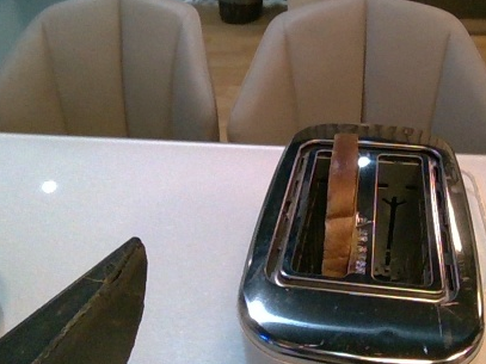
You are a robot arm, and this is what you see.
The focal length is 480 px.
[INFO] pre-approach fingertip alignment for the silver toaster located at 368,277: Right by 3 cm, down by 15 cm.
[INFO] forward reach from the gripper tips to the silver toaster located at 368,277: 14 cm.
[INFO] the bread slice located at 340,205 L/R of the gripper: Right.
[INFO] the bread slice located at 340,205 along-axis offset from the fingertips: 17 cm.
